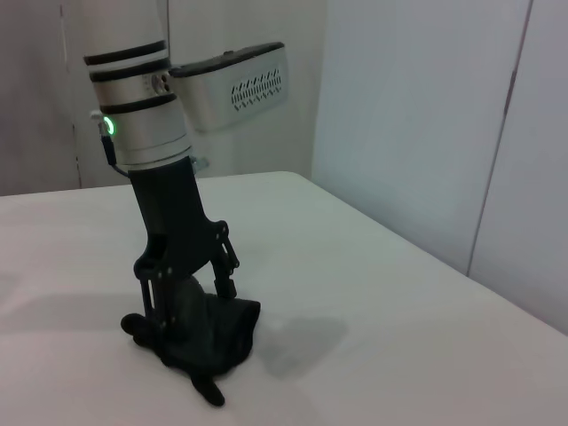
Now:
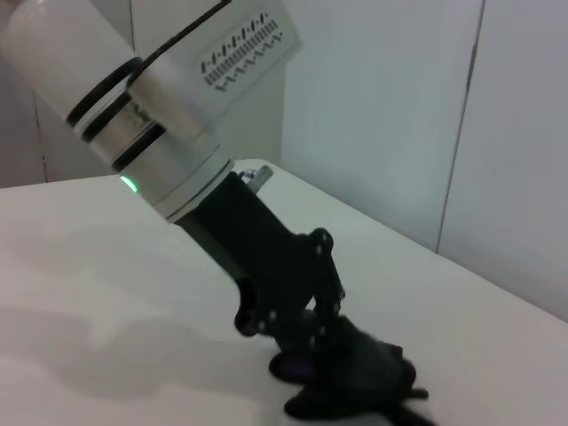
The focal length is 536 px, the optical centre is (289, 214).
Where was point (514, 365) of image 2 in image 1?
[544, 395]
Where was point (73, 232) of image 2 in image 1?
[108, 238]
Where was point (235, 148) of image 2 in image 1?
[264, 158]
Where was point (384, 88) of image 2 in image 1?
[419, 107]
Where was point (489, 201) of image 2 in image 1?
[523, 226]
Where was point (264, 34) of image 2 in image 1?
moved
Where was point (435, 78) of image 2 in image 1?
[472, 100]
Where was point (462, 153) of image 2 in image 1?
[497, 176]
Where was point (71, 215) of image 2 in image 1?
[106, 220]
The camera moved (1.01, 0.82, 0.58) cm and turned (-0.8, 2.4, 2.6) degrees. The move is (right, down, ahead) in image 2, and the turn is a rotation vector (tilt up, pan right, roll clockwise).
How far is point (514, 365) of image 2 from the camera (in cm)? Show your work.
Match in image 1: (544, 395)
Lens distortion: small
Corrected for the turn = (544, 395) rotated by (0.8, -2.4, -2.6) degrees = (523, 372)
Disparity in x = 523 - 514 = 9 px, too small to triangulate
Depth by eye ≈ 43.8 cm
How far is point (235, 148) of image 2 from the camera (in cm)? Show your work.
Match in image 1: (264, 158)
Lens distortion: small
Corrected for the turn = (264, 158) rotated by (0.8, -2.4, -2.6) degrees = (239, 152)
Disparity in x = 239 - 235 = 4 px, too small to triangulate
Depth by eye ≈ 142.3 cm
